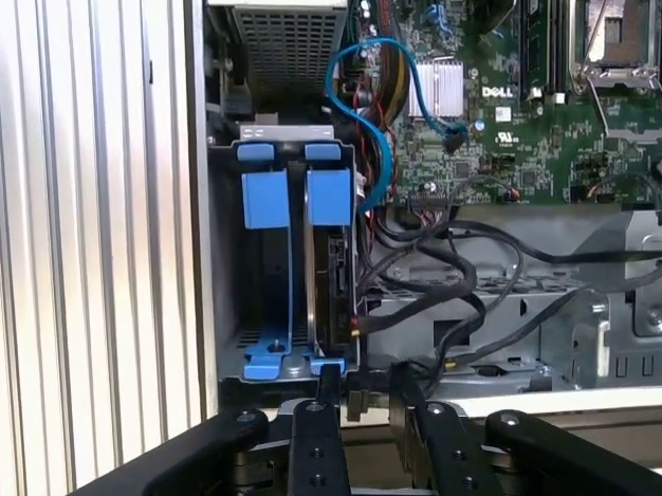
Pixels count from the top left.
1. Identify the one closer to the camera: point (626, 89) or the grey metal cage at pixel (218, 257).
[A] point (626, 89) [B] the grey metal cage at pixel (218, 257)
[B]
2. Estimate the depth separation of point (249, 292) relative to the blue-framed silver-grey disk at pixel (335, 270).
[A] 12.7 cm [B] 21.3 cm
[A]
3. Checking: how far is the grey metal cage at pixel (218, 257) from the blue-framed silver-grey disk at pixel (335, 270)?
[A] 5.9 cm [B] 19.0 cm [C] 34.3 cm [D] 10.5 cm
[A]
4. How far away from the viewer does point (415, 129) sit?
[A] 20.4 cm [B] 34.0 cm
[B]
5. Find the distance between point (231, 421) and the camera.
[A] 5.2 cm [B] 22.4 cm [C] 10.7 cm [D] 2.5 cm
[C]
6. How far is point (368, 463) from me, looking through this camera?
[A] 19.4 cm [B] 28.5 cm
[A]
7. Find the depth of point (371, 448).
[A] 10.8 cm [B] 19.4 cm
[B]
8. Can you estimate how far point (626, 89) is from point (231, 421)?
[A] 18.9 cm [B] 41.5 cm
[B]
